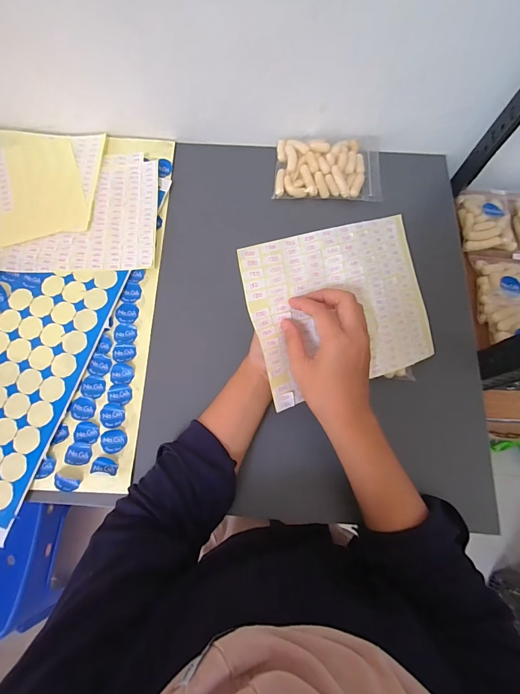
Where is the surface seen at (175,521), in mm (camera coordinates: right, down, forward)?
(-76, 156, 300)

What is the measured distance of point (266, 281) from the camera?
1.068 ft

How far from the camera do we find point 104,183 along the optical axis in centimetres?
46.3

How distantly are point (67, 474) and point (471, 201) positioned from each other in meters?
0.64

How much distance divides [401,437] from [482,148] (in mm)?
385

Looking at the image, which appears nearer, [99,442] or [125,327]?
[99,442]

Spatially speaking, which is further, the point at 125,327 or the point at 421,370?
the point at 421,370

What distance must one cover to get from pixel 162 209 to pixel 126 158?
4.00 inches

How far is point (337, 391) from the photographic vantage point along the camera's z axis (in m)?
0.29

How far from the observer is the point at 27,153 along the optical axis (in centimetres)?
47.5

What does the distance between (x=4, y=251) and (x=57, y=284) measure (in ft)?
0.29

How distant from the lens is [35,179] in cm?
46.4

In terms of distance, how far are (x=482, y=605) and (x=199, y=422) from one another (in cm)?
27.6

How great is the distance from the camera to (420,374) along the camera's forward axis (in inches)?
18.22

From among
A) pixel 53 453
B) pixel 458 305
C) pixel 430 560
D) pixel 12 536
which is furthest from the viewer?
pixel 12 536

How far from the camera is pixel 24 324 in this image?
0.40m

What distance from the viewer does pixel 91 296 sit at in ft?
1.37

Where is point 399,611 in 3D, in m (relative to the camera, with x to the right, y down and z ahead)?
(0.116, 0.221, 0.292)

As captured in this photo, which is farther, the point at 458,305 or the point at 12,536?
the point at 12,536

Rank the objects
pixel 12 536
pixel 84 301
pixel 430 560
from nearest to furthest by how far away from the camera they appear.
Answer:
pixel 430 560 → pixel 84 301 → pixel 12 536

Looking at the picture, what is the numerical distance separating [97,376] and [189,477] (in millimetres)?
175

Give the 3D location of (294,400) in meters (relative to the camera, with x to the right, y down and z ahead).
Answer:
(0.035, 0.054, 0.349)

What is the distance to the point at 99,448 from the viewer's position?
0.37 meters
